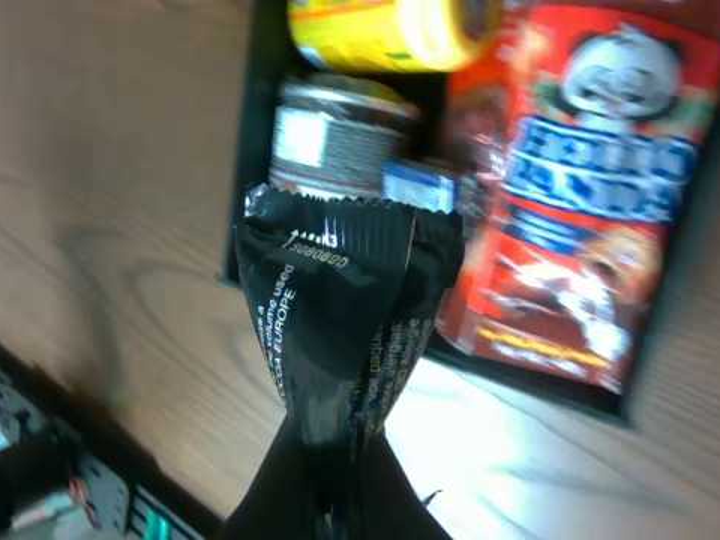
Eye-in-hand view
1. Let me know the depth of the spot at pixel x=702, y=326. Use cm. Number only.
23.3
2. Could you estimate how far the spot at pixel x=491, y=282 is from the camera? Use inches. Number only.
7.1
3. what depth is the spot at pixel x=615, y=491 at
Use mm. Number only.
262
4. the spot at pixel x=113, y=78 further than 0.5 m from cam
no
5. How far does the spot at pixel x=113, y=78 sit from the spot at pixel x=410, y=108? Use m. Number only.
0.282
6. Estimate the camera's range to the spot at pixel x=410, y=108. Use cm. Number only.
23.2
